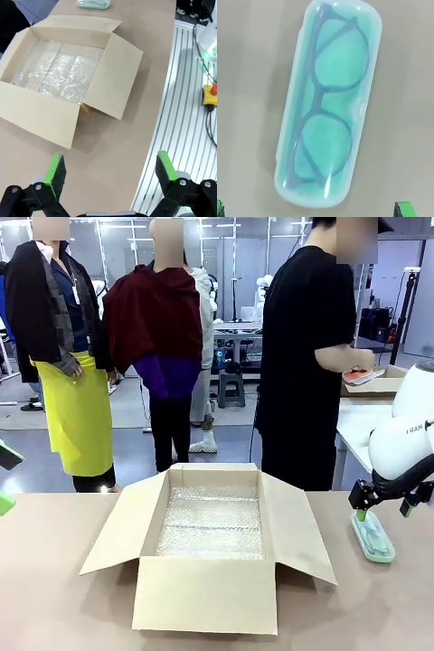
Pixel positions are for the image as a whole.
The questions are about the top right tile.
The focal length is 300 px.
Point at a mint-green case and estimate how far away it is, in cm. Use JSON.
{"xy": [326, 104], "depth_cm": 22.3}
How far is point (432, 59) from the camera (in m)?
0.247
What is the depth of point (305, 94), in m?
0.220
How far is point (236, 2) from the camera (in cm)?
22.4
